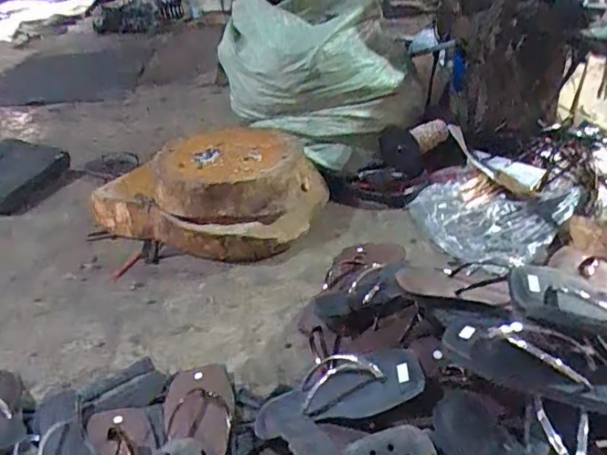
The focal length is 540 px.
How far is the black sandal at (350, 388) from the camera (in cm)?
70.7
